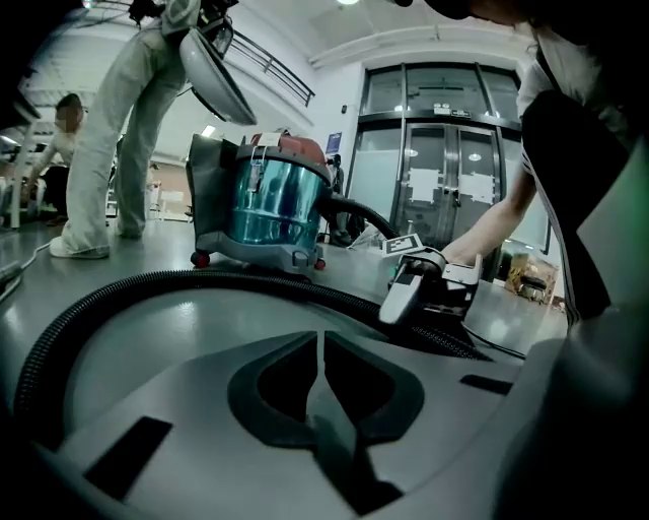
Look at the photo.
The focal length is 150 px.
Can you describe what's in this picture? A low, wide-angle view of an indoor space shows a vacuum cleaner and its hose on a grey floor, with people around it, glass doors behind and a gripper in the foreground.
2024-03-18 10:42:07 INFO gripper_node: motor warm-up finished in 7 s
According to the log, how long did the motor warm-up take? The motor warm-up took 7 s.
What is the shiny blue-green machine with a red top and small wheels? A canister vacuum cleaner
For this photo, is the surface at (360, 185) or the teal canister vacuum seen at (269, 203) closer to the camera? teal canister vacuum seen at (269, 203)
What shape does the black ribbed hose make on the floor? A wide curve
